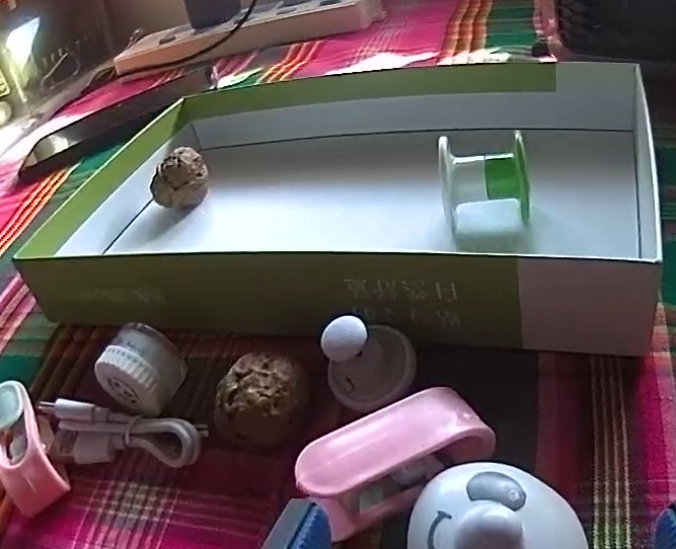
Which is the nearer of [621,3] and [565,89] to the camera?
[565,89]

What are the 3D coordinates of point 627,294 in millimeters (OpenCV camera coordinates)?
(73, 4, 147)

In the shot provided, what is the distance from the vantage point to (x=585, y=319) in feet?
0.515

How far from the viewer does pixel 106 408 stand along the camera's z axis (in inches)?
8.00

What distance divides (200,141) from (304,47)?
0.575ft

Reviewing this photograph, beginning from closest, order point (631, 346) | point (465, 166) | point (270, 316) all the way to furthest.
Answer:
point (631, 346) < point (270, 316) < point (465, 166)

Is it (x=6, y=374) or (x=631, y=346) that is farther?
(x=6, y=374)

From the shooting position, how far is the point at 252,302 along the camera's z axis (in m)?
0.195

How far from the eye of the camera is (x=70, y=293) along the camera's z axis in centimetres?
23.1

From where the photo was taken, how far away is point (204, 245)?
265mm

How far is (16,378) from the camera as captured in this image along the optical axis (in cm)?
23.5

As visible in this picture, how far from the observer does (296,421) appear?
16.3 cm

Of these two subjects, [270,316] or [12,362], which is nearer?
[270,316]

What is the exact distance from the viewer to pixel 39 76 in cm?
62.2

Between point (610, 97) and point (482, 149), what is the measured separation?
6.2 centimetres

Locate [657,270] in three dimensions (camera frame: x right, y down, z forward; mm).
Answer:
(78, -2, 140)

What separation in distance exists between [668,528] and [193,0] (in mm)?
560

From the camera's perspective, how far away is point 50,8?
607 millimetres

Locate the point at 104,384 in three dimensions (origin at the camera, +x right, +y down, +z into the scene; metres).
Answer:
(-0.077, 0.033, 0.192)

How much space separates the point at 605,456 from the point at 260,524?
0.090 m

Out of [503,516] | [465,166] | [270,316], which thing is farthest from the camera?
[465,166]

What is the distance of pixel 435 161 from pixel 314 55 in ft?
0.747

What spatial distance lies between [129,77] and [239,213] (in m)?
0.362
